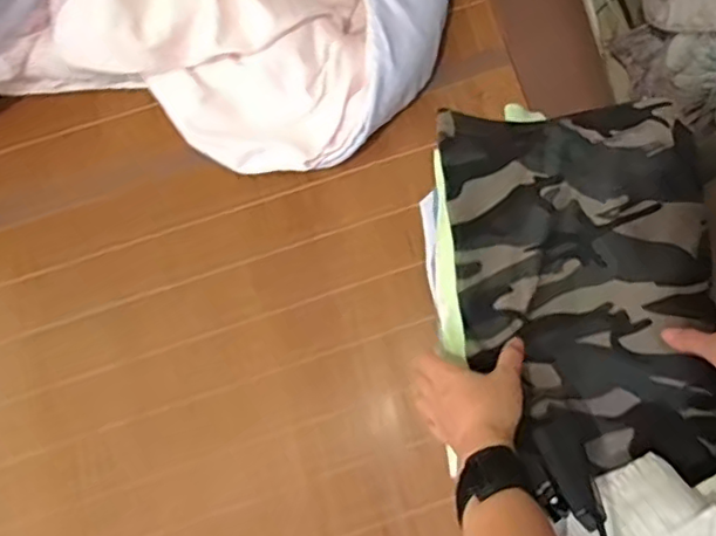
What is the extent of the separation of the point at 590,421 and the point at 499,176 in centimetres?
23.1

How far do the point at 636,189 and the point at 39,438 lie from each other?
2.316 ft

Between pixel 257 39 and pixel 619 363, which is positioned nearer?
pixel 619 363

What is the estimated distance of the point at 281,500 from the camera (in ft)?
2.726

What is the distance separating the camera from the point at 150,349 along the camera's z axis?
865 millimetres

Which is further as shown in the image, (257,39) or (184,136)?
(184,136)

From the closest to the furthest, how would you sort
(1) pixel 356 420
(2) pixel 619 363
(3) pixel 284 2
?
(2) pixel 619 363 → (3) pixel 284 2 → (1) pixel 356 420

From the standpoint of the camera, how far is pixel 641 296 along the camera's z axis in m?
0.592

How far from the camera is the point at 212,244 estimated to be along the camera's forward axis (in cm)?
86.5

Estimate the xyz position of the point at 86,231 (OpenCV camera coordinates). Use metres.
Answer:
(-0.311, -0.051, 0.922)

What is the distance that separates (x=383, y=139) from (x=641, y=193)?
337 millimetres

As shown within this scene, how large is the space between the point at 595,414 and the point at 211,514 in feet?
1.504

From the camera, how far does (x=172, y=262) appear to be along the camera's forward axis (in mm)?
876

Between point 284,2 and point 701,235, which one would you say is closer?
point 701,235

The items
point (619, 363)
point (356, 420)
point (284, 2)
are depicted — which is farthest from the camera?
point (356, 420)

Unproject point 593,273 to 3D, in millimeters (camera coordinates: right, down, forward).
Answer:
(217, 5, 606)

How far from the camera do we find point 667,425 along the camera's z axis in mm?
582

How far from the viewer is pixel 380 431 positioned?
81.4 centimetres

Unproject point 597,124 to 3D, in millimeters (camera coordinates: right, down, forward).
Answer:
(227, -136, 613)

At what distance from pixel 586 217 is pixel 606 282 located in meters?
0.063

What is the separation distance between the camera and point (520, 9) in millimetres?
797

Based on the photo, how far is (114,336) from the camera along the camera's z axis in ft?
2.874

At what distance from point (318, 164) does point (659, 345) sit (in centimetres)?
42.9
